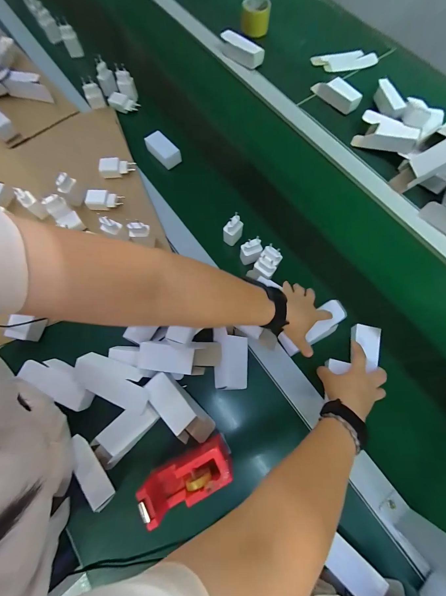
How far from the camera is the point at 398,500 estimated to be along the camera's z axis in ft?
1.252

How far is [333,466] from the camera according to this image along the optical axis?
0.901 feet

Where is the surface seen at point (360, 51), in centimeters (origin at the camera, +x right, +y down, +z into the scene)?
(38.9, -69.2, 68.2)

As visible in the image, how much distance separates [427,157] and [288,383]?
561mm

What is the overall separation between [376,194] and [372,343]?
1.254 ft

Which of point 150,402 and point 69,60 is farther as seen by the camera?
point 69,60

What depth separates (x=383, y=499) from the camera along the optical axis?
1.252 ft

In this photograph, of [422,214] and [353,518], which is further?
[422,214]

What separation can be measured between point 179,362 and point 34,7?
115.7cm

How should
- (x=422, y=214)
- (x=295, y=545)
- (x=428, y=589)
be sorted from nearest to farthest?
(x=295, y=545)
(x=428, y=589)
(x=422, y=214)

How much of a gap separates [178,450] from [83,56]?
108.3 centimetres

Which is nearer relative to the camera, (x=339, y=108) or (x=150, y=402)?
(x=150, y=402)

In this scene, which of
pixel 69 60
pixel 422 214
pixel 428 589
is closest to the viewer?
pixel 428 589

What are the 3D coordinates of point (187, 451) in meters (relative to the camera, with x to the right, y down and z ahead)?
(-0.060, 0.259, 0.406)

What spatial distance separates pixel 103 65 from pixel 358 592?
1167 mm

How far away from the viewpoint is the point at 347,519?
445 mm

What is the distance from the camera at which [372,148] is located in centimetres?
59.8

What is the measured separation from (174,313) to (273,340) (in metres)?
0.257

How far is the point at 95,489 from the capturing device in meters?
0.358

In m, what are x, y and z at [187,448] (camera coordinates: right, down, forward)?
(-0.060, 0.255, 0.407)

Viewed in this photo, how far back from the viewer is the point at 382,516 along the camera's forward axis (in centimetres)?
37.7

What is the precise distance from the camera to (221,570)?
18.7cm

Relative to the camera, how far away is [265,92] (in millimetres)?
690
